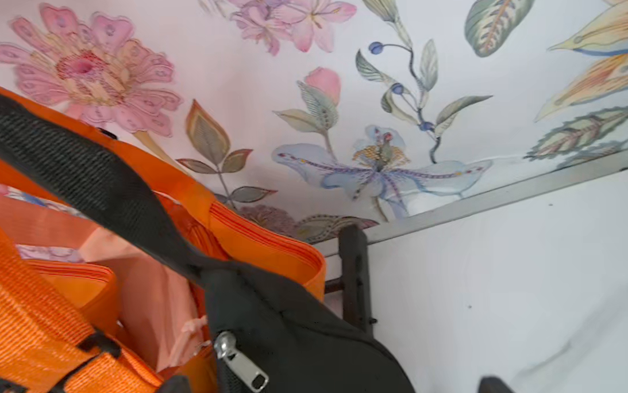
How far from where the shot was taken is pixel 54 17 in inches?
12.45

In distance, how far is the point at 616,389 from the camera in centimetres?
27.8

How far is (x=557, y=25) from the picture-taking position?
300mm

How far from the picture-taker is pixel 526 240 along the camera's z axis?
36.4cm

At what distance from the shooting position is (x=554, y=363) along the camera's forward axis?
305mm

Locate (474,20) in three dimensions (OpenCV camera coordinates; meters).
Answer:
(0.131, -0.134, 0.302)

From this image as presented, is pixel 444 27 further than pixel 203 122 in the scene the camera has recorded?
No

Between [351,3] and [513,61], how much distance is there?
15.3cm

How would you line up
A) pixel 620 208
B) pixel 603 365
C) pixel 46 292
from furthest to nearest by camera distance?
pixel 620 208 → pixel 603 365 → pixel 46 292

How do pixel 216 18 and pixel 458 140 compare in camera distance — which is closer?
pixel 216 18

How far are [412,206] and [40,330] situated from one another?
1.243ft

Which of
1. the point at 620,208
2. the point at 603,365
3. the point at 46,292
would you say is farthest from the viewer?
the point at 620,208

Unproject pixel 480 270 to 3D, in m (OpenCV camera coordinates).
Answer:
(0.163, 0.067, 0.372)

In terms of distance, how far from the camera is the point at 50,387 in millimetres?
185

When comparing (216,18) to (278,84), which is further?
(278,84)

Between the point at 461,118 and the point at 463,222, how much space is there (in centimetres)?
10.3

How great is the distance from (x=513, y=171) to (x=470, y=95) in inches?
4.51

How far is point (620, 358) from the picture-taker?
28.5 cm

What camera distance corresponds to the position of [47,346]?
6.72 inches

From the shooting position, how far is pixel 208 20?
31.2cm

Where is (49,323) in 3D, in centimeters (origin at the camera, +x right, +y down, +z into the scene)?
(-11.1, 4.9, 16.9)

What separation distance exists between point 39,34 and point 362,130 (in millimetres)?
295

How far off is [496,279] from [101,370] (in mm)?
322
